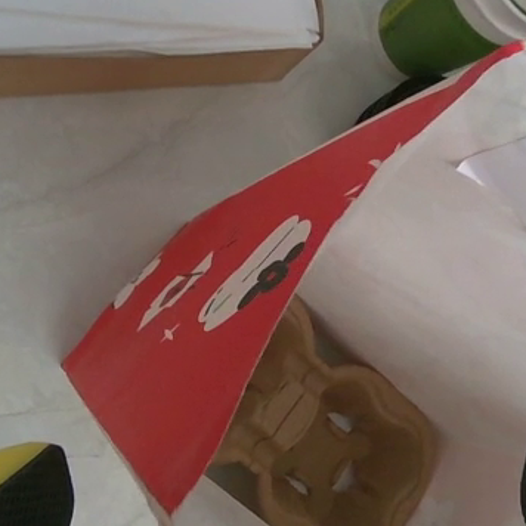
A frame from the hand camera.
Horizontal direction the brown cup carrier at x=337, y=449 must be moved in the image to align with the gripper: left.
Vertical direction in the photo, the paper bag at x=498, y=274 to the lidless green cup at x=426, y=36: up.
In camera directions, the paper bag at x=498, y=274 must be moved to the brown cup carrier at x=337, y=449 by 45 mm to the left, 118 mm down and 163 mm forward.
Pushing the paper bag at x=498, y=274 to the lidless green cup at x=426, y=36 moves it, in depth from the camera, farther
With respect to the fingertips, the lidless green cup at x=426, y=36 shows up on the right side of the frame.
